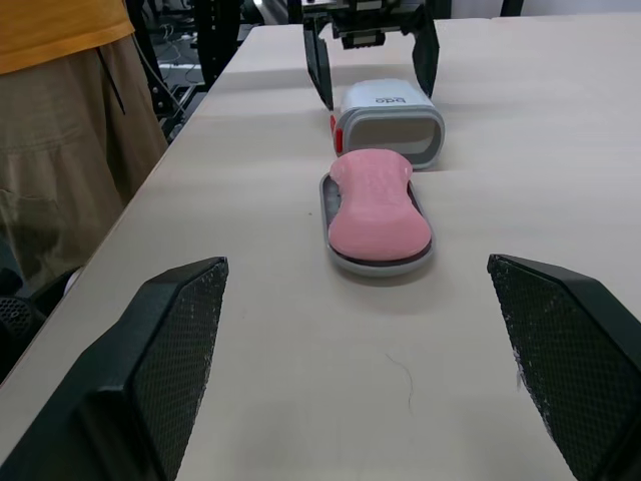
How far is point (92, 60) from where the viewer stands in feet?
2.04

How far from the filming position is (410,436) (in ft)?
0.40

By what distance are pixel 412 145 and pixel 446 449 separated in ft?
0.65

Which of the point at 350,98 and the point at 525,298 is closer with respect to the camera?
the point at 525,298

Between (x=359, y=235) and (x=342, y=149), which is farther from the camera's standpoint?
(x=342, y=149)

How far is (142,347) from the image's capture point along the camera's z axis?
6.0 centimetres

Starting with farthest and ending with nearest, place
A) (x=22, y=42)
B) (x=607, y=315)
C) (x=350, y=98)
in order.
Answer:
(x=22, y=42) > (x=350, y=98) > (x=607, y=315)

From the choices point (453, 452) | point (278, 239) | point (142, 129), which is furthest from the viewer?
point (142, 129)

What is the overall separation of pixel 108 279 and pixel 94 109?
0.58 m

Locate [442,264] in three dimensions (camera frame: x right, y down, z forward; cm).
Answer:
(5.9, 1.0, 19.0)

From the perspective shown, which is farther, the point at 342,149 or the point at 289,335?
the point at 342,149

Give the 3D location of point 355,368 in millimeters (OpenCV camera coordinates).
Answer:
(13, 47, 145)

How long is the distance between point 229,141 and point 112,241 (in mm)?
144

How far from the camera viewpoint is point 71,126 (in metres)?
0.60

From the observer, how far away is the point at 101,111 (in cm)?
66.4

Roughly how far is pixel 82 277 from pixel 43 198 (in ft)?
1.78

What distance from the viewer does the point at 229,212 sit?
0.24 meters

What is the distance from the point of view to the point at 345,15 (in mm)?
307

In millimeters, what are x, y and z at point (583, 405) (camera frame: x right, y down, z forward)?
(46, 29, 67)

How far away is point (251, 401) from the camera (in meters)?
0.13

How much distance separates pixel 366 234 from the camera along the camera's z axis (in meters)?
0.18

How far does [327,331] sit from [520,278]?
0.292 ft
